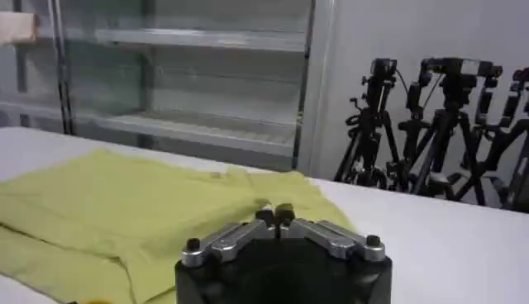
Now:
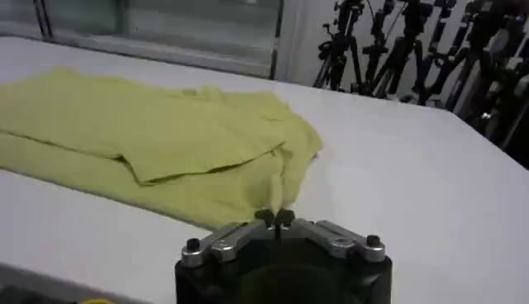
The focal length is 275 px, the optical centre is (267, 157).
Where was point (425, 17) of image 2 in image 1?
[469, 89]
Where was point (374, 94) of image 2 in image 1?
[416, 174]
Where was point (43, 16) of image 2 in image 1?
[65, 98]
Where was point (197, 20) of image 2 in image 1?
[218, 97]
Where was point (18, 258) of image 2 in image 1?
out of view
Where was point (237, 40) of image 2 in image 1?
[258, 116]
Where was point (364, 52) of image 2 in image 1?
[400, 128]
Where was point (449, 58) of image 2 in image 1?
[501, 129]
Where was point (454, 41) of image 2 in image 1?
[504, 112]
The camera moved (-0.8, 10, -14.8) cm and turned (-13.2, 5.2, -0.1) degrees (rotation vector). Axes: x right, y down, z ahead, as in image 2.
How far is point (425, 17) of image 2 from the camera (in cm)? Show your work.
In image 1: (469, 89)
Lens distortion: small
With the camera's turn undone = (469, 89) rotated by (13.2, -5.2, 0.1) degrees = (448, 24)
Shift in x = 448 - 425 = 23 px
Pixels from centre = 448 - 267 = 181 px
Depth = (focal length * move right - pixels from centre * move ahead) / shift = (275 * (-0.8) - 181 * (-14.8)) / 23 = (-220 - (-2678.8)) / 23 = 2458.8 / 23 = 106.9 cm
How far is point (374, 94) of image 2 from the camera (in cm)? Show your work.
In image 1: (416, 174)
Lens distortion: small
With the camera's turn undone = (416, 174) rotated by (13.2, -5.2, 0.1) degrees = (387, 111)
Shift in y = 111 - 94 = 17 px
Pixels from centre = 111 - 157 = -46 px
Depth = (focal length * move down - pixels from centre * move ahead) / shift = (275 * 10 - (-46) * (-14.8)) / 17 = (2750 - 680.8) / 17 = 2069.2 / 17 = 121.7 cm
